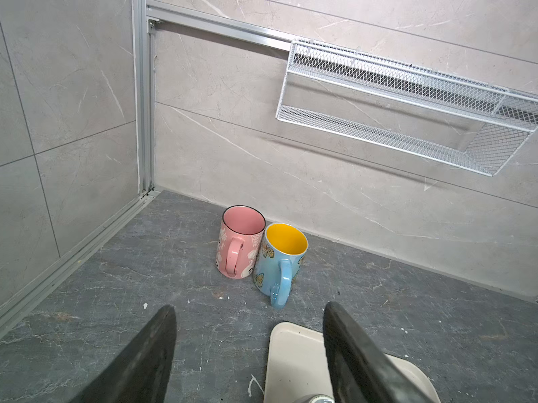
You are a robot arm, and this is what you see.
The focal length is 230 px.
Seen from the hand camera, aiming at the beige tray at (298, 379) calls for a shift down.
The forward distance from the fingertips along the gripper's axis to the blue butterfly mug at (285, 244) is three hundred eight millimetres.
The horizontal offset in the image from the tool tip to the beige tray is seventy-four millimetres right.
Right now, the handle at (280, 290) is two hundred ninety-five millimetres from the gripper tips.
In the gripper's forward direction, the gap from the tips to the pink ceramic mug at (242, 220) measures three hundred forty millimetres.
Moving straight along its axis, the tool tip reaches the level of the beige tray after one hundred twenty millimetres.
